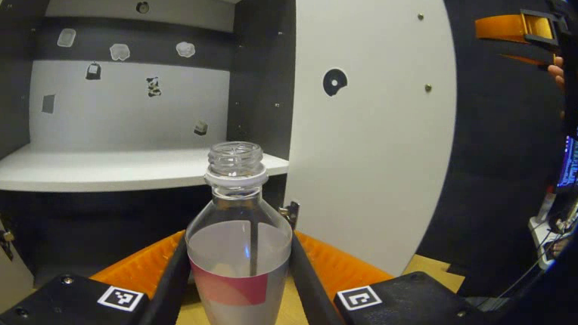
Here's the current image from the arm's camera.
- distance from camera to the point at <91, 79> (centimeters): 36.2
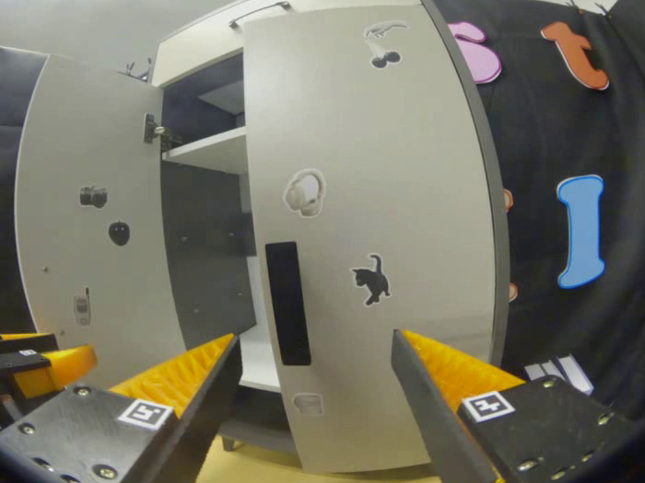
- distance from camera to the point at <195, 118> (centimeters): 49.9
